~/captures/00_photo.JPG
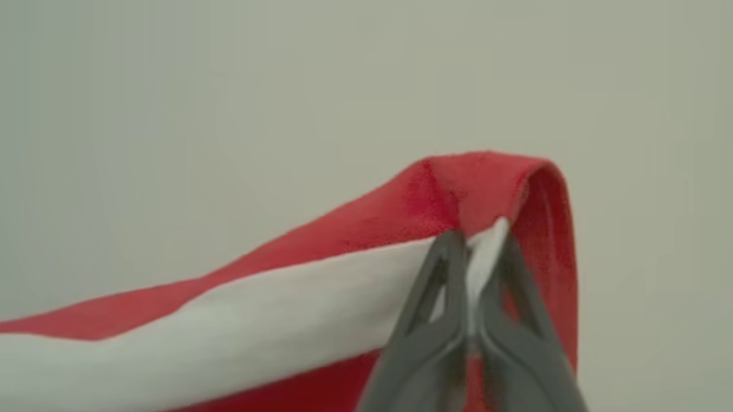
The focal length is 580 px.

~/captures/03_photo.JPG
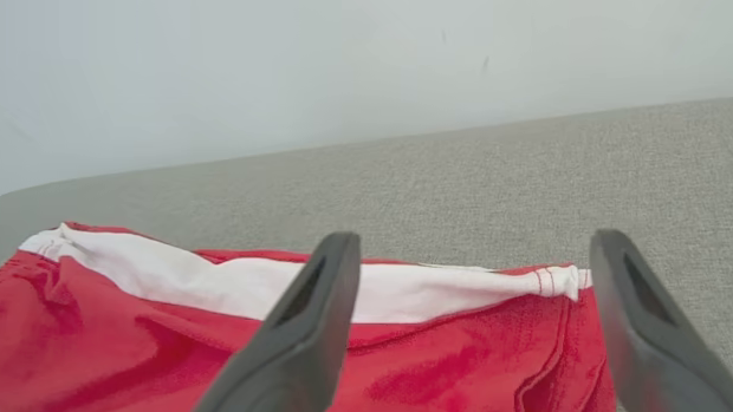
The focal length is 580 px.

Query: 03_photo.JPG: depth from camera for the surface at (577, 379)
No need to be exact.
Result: The depth is 0.22 meters.
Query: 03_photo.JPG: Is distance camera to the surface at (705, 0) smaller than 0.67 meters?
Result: Yes
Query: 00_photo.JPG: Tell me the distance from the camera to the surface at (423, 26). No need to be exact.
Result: That's 0.40 meters.
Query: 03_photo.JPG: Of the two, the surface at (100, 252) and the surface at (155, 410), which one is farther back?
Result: The surface at (100, 252) is more distant.
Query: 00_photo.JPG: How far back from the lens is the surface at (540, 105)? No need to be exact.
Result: 0.34 meters, roughly.
